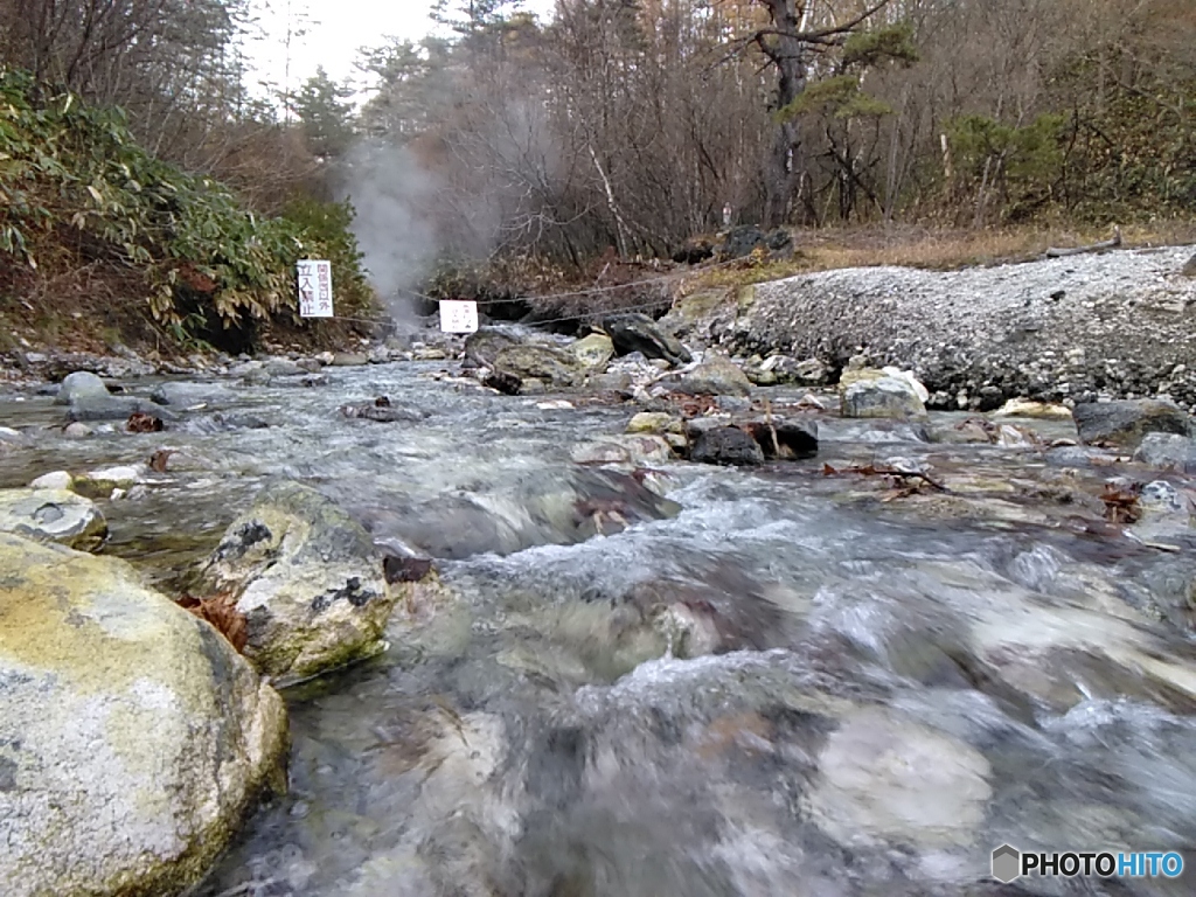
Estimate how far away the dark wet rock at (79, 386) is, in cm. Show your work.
Edge pixels: (56, 400), (108, 390)
Real size ≈ 33.3 cm
Apparent size = √((108 - 56)² + (400 - 390)²) = 53 px
Focal length ≈ 710 px
Distance = focal length × real size / apparent size = 710 × 33.3 / 53 = 446.1 cm
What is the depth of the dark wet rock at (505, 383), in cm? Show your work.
Edge pixels: (483, 377), (521, 388)
Real size ≈ 33.9 cm
Apparent size = √((521 - 483)² + (388 - 377)²) = 40 px
Distance = focal length × real size / apparent size = 710 × 33.9 / 40 = 601.7 cm
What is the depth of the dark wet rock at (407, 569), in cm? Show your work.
Edge pixels: (383, 569), (432, 567)
Real size ≈ 11.3 cm
Apparent size = √((432 - 383)² + (569 - 567)²) = 49 px
Distance = focal length × real size / apparent size = 710 × 11.3 / 49 = 163.7 cm
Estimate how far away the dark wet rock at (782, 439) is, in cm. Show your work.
Edge pixels: (754, 439), (818, 439)
Real size ≈ 31.0 cm
Apparent size = 818 - 754 = 64 px
Distance = focal length × real size / apparent size = 710 × 31.0 / 64 = 343.9 cm
